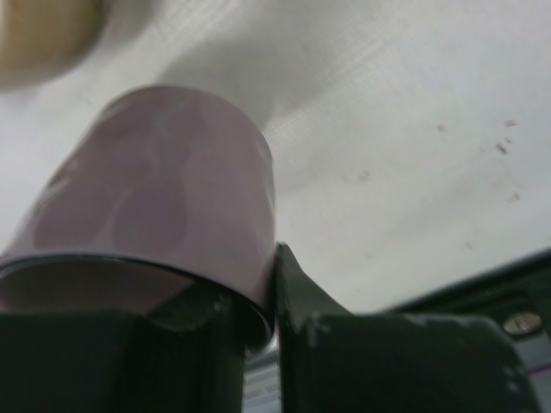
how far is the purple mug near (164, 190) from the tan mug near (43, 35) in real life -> 6.6 centimeters.
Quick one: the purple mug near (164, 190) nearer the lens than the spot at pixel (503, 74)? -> Yep.
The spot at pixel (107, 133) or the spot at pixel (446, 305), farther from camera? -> The spot at pixel (446, 305).
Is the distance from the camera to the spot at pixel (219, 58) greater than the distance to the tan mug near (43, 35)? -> Yep.
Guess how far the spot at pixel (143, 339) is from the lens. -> 4.0 centimeters.
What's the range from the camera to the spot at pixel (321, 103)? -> 19.0 centimeters.
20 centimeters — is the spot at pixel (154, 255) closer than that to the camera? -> Yep.
